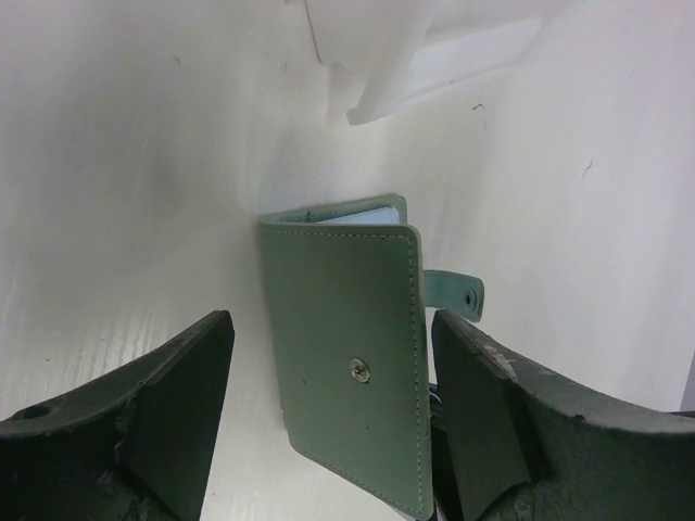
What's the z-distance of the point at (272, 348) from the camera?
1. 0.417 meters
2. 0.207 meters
2. 0.207 meters
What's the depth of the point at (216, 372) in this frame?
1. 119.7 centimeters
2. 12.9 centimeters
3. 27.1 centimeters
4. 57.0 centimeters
2. 12.9 centimeters
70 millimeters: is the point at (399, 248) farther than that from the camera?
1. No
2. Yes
2. Yes
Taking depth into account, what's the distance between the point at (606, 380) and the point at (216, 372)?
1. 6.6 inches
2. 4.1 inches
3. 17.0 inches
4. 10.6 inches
3. 17.0 inches
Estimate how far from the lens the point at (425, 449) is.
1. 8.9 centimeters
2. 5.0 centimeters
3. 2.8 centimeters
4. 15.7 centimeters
4. 15.7 centimeters
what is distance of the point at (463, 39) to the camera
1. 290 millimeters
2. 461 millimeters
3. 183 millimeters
3. 183 millimeters
